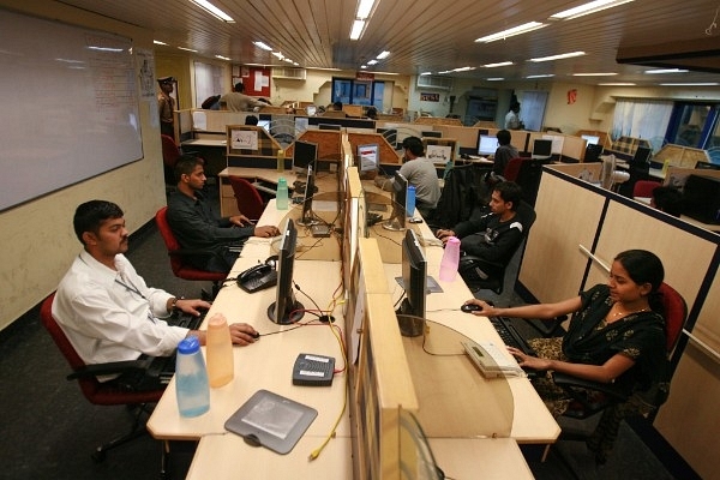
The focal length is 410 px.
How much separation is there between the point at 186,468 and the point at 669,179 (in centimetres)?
484

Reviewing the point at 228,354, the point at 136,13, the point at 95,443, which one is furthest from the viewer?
the point at 136,13

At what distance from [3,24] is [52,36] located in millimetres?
513

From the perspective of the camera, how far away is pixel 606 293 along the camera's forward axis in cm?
190

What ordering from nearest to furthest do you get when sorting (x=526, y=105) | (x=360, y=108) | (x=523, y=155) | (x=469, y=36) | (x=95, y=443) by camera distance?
(x=95, y=443) < (x=469, y=36) < (x=523, y=155) < (x=360, y=108) < (x=526, y=105)

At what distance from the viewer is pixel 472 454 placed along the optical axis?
120 cm

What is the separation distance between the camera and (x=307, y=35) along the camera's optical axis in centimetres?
520

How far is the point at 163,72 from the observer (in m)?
9.49

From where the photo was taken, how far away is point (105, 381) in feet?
5.44

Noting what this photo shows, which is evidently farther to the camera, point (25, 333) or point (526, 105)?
point (526, 105)

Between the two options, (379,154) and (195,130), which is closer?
(379,154)

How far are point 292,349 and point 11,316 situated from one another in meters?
2.32

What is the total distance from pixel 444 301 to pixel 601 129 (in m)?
11.4

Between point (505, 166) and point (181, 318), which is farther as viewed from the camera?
point (505, 166)

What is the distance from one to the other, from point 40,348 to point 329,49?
19.5 feet

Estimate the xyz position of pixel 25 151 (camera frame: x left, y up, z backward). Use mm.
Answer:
(2242, 592, -2768)

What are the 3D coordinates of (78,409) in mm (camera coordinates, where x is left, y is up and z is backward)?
(1478, -892, -2166)

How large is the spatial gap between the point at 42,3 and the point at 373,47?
13.9 ft

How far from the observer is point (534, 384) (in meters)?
1.86

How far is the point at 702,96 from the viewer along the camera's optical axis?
7758 millimetres

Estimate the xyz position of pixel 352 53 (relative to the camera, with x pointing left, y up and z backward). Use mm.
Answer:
(140, 3342, -7387)

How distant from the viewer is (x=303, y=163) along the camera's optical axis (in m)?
4.71

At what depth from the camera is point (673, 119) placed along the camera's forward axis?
8.60 m
